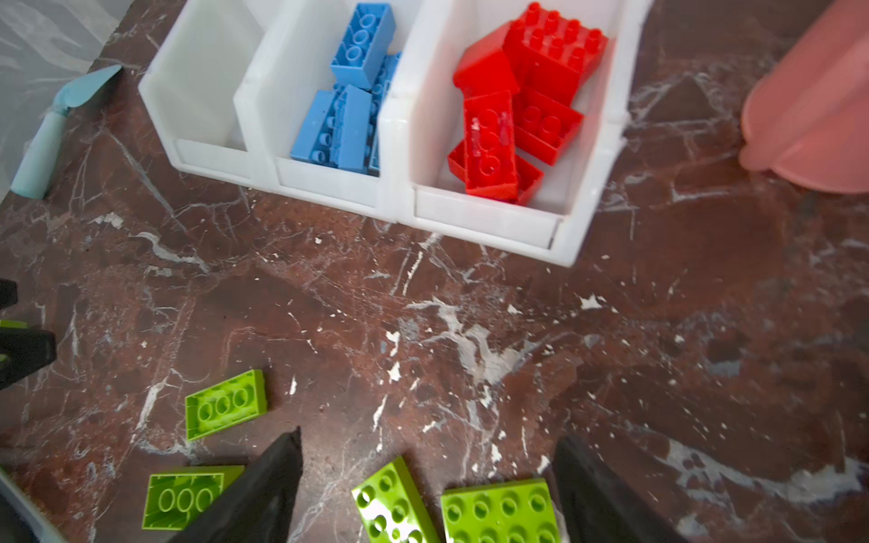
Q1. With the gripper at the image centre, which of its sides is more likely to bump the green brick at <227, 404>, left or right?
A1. Left

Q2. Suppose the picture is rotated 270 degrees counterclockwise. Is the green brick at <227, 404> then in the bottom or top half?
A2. Top

